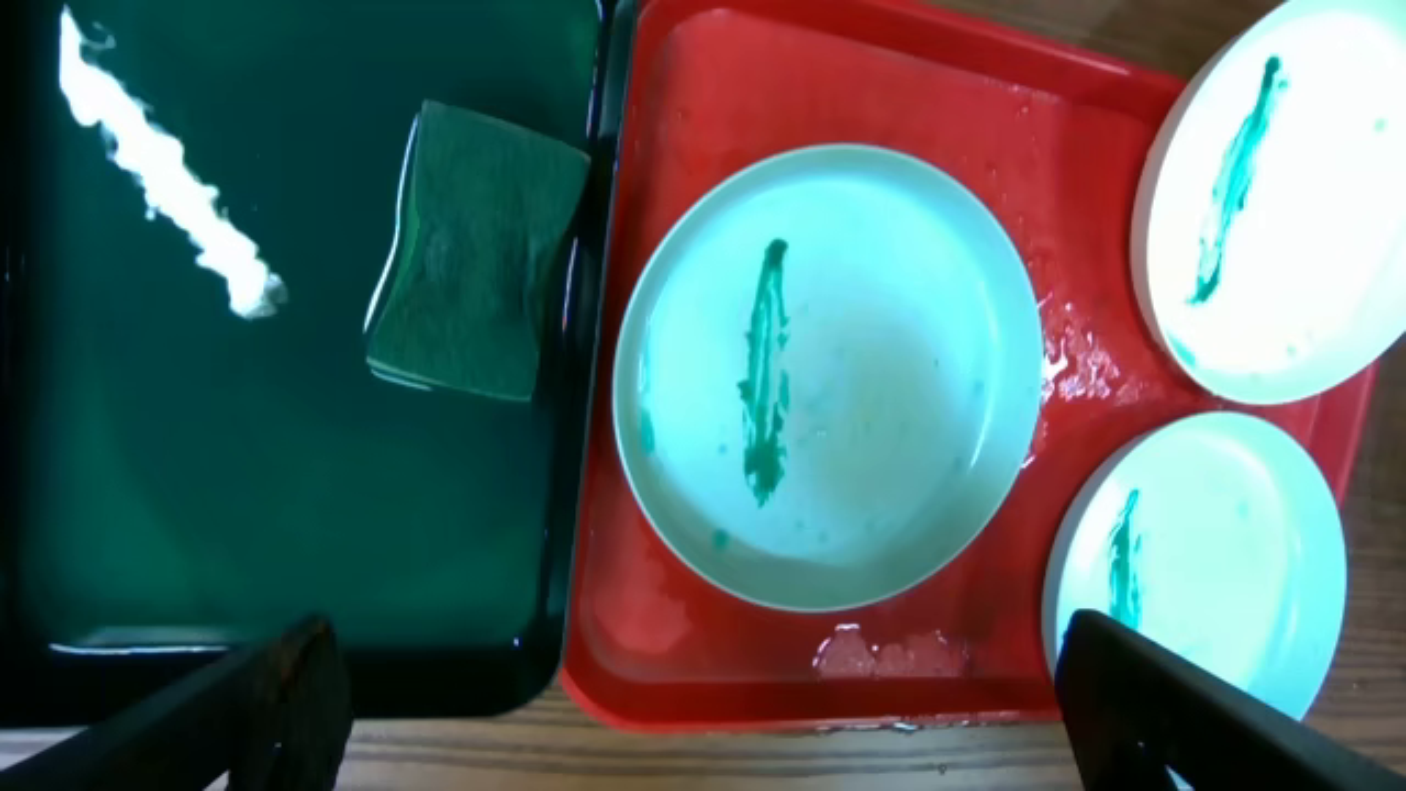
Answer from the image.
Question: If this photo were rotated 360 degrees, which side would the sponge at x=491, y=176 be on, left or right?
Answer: left

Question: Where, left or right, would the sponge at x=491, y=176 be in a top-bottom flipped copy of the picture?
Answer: left

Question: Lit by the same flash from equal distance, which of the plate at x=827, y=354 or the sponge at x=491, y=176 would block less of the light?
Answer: the sponge

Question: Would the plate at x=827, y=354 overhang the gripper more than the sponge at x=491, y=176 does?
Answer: yes

